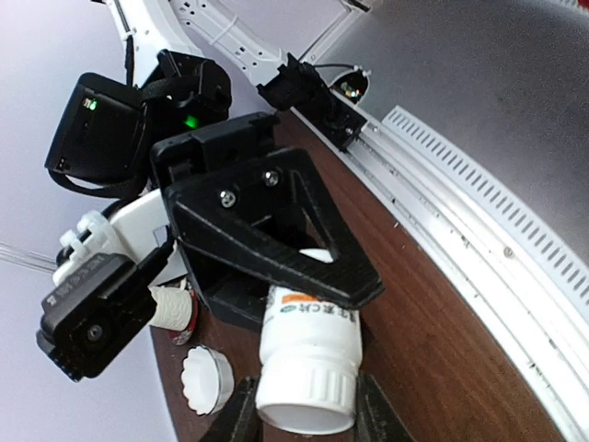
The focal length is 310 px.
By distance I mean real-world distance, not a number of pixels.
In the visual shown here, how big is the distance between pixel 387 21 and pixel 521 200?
17.69 inches

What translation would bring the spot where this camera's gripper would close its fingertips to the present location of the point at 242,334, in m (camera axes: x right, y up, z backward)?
(-0.112, -0.137, -0.444)

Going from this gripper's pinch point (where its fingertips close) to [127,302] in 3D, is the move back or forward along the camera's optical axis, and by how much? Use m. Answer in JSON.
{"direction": "forward", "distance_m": 0.019}

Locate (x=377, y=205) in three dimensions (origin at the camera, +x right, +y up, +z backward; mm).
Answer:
(106, 35, -431)

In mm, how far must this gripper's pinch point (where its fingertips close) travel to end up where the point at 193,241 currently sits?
70

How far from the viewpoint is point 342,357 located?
0.279 feet

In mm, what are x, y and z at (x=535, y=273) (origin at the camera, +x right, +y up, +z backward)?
(252, -46, -270)

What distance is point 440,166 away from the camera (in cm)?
38.1

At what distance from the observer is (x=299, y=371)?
78 mm

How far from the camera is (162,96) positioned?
0.627 ft

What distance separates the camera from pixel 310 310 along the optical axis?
0.092 metres

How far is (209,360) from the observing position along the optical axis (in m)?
0.554

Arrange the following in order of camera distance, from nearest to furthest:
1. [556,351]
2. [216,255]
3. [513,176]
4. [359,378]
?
[359,378] → [216,255] → [556,351] → [513,176]

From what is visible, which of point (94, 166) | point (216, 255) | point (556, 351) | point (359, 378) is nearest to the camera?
point (359, 378)

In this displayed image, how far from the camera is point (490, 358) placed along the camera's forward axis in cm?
27.8

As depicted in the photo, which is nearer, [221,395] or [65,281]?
[65,281]

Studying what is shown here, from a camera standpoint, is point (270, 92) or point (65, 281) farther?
point (270, 92)

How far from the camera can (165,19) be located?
0.747 ft

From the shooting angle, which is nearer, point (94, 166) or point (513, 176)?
point (94, 166)

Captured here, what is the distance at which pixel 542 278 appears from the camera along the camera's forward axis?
0.263 m

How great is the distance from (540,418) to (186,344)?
0.681 meters

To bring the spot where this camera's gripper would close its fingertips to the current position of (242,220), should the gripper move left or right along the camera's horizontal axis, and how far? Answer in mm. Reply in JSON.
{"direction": "left", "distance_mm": 23}

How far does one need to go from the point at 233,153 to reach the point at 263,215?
32mm

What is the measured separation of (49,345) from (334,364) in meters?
0.103

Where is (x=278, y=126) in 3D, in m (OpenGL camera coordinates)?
(-0.053, 0.223, -0.643)

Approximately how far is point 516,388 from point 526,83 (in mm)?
383

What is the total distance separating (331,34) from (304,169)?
643 mm
